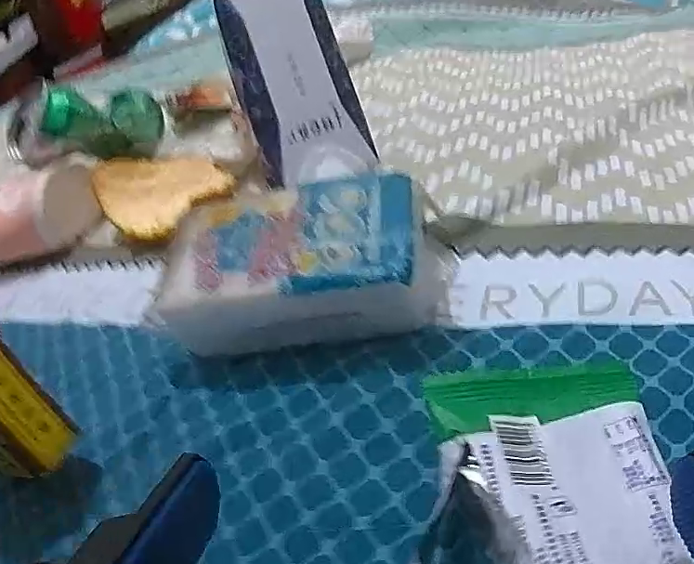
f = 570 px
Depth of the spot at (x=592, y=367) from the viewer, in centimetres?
Maybe 16.6 centimetres.
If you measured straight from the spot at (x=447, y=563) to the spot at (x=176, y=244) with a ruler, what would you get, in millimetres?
They're about 152 millimetres apart.
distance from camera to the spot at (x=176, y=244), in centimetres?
The depth is 21.9 centimetres.
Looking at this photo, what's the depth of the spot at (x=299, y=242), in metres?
Its depth is about 0.200 metres.
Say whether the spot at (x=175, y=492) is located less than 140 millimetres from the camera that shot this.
yes
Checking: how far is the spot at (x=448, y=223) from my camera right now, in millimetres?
Approximately 245 millimetres.
